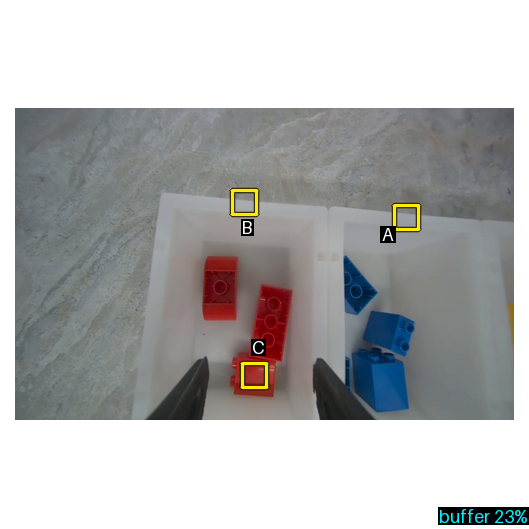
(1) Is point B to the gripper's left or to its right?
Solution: left
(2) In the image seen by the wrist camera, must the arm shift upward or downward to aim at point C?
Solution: down
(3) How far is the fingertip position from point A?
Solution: 0.145 m
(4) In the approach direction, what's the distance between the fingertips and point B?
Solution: 0.071 m
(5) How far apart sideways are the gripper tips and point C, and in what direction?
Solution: 0.005 m to the left
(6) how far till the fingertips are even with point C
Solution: 0.047 m
